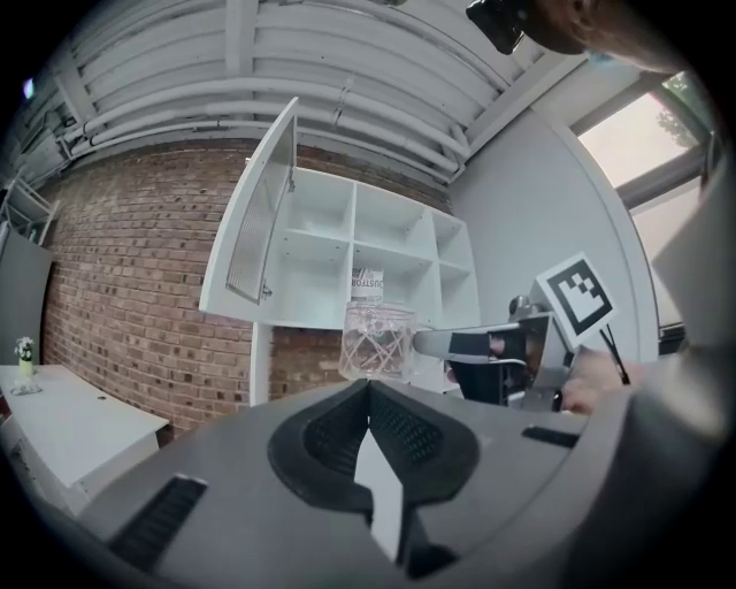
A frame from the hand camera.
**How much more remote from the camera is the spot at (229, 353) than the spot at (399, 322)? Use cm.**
47.9cm

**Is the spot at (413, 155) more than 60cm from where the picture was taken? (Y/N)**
Y

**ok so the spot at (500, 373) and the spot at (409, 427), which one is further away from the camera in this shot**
the spot at (500, 373)

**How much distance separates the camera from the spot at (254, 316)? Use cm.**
41.7cm

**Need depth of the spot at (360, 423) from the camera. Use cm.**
9.5cm

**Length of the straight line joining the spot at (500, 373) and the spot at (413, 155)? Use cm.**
169.8cm

